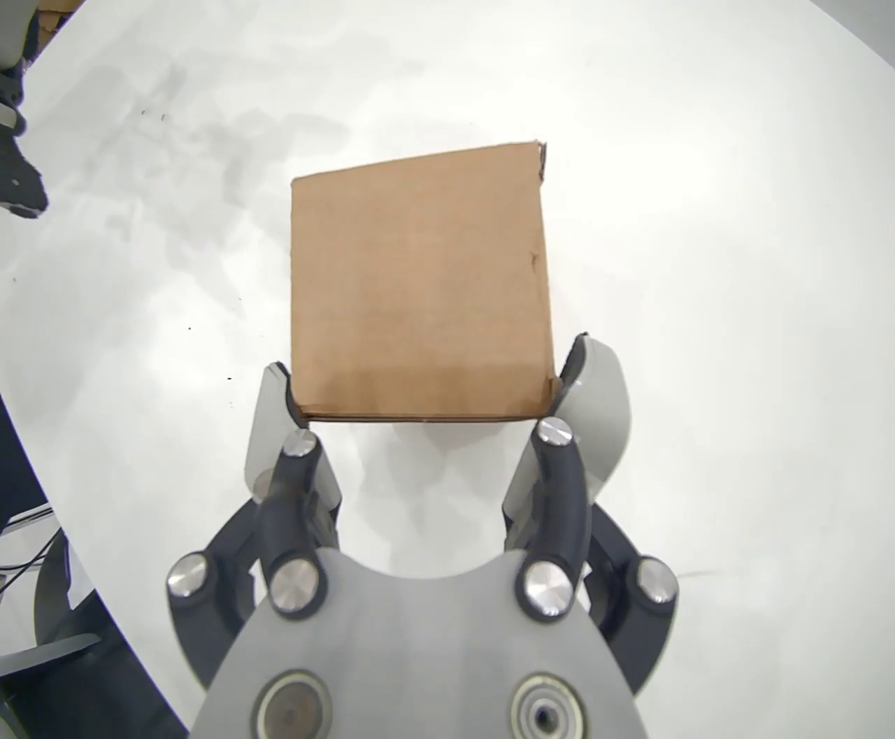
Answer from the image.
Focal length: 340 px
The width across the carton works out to 3in.
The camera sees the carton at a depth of 4in.
